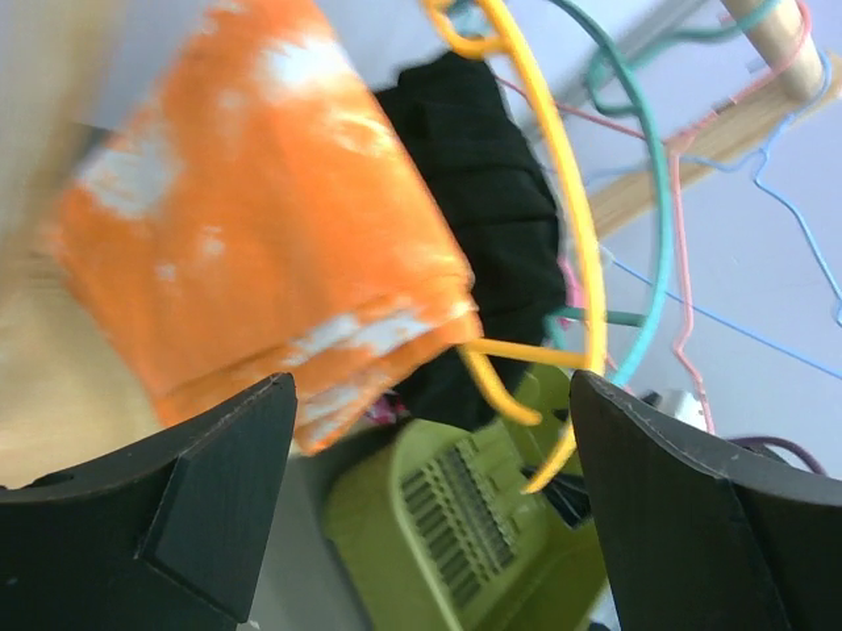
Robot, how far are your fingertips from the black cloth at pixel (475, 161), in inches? approx 8.3in
